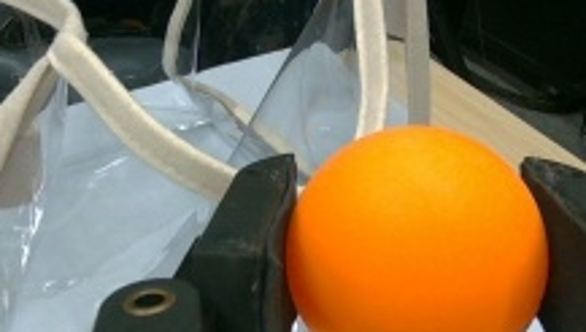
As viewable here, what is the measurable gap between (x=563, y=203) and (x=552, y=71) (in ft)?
5.253

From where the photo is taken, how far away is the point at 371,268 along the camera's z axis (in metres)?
0.080

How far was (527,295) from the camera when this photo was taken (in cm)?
8.1

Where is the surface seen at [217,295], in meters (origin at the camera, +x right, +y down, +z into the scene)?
(-0.009, 0.016, 0.075)

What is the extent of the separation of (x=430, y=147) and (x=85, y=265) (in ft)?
0.967

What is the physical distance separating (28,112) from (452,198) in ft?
0.424

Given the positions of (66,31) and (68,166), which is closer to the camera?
(66,31)

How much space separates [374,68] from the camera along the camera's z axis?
178mm

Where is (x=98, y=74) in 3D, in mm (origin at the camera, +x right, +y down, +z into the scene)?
(-47, -22, 149)

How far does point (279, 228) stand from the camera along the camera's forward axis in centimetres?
8.6

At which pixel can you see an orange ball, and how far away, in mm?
[417,252], 79 mm

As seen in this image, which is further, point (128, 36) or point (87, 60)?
point (128, 36)

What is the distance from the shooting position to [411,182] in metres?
0.083

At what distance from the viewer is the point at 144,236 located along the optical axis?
0.360 meters

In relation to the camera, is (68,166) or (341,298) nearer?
(341,298)

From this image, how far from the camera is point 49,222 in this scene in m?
0.368

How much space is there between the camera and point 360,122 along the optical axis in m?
0.171

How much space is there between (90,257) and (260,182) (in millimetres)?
278
